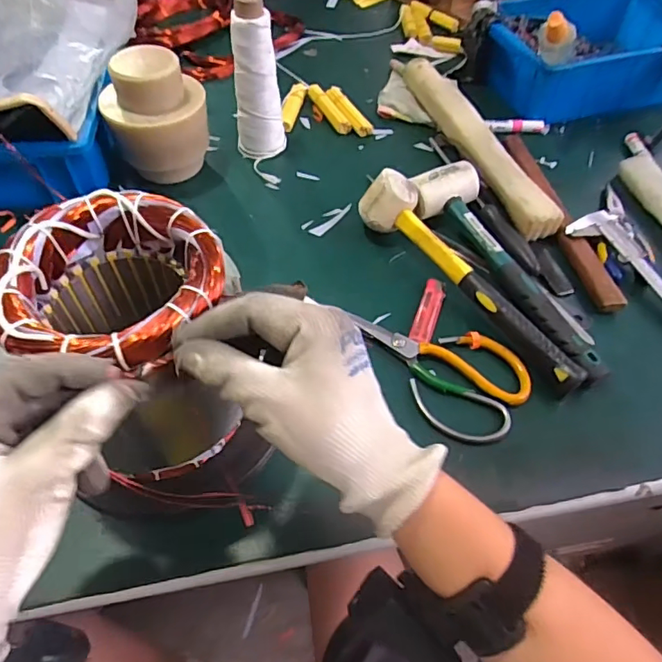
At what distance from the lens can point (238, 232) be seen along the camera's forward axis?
0.574 metres

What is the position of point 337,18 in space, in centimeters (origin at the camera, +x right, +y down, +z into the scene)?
(1.1, -54.6, 89.5)

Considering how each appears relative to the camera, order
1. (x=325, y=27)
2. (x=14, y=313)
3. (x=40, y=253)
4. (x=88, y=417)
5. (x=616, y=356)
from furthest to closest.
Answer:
(x=325, y=27) → (x=616, y=356) → (x=40, y=253) → (x=14, y=313) → (x=88, y=417)

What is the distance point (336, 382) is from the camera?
9.52 inches

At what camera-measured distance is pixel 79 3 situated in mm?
563

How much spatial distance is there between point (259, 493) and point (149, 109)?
0.418 meters

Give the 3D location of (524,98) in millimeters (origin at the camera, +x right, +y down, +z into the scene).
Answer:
(261, -313, 690)

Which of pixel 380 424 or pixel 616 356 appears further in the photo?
pixel 616 356

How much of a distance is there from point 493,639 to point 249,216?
0.471m

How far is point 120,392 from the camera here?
0.816ft

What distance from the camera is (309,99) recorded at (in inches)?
27.92

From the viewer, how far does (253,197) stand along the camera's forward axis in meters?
0.603

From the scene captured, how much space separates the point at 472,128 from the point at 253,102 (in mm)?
262

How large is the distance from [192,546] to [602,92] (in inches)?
28.79

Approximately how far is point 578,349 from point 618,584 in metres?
0.759

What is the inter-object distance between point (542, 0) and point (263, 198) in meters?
0.538

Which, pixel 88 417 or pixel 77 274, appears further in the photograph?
pixel 77 274

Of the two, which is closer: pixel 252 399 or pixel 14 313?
pixel 252 399

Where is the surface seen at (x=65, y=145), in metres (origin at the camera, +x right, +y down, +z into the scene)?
(-0.270, -0.188, 0.520)

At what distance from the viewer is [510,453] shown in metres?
0.417

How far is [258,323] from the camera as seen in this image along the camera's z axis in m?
0.253

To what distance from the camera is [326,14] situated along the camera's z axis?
903 mm

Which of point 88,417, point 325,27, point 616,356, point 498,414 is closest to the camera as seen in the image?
point 88,417
